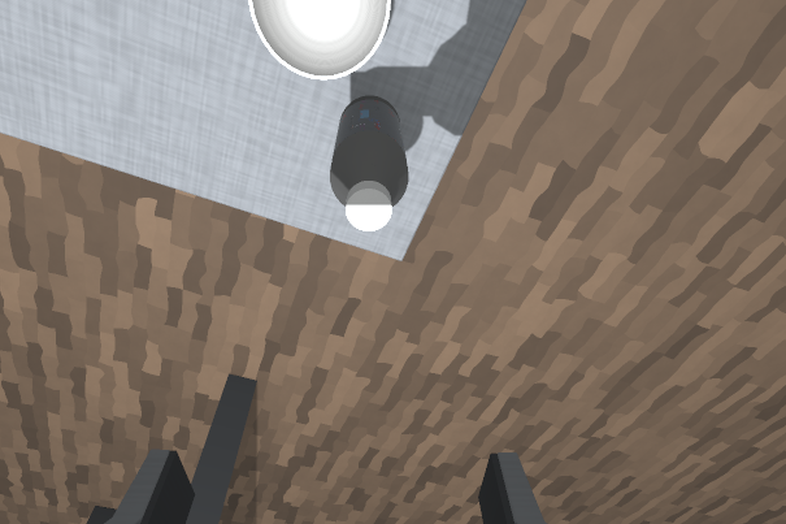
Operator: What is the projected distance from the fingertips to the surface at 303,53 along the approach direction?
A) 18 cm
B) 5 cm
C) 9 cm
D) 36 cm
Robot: D
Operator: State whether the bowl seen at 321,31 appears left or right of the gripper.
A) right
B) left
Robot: B
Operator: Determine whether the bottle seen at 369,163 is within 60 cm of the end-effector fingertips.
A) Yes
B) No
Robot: A
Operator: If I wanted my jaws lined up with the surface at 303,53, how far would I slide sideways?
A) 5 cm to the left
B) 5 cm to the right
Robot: A
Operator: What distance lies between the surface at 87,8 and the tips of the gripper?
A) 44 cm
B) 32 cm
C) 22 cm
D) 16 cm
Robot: A
